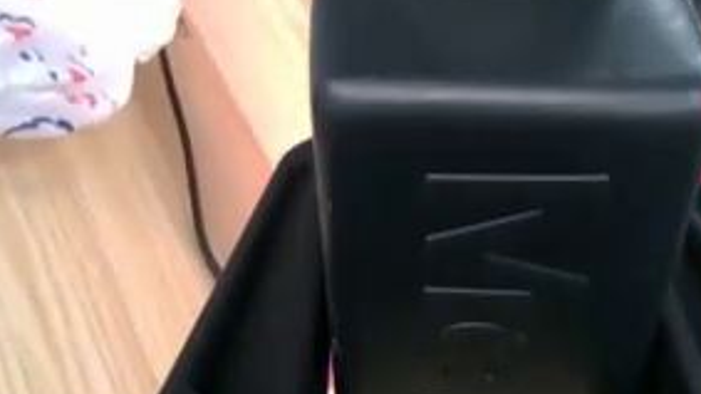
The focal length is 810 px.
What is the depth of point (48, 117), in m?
0.313
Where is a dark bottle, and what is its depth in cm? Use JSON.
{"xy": [518, 83], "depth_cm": 6.8}
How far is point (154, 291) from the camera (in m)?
0.324
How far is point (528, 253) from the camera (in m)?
0.078
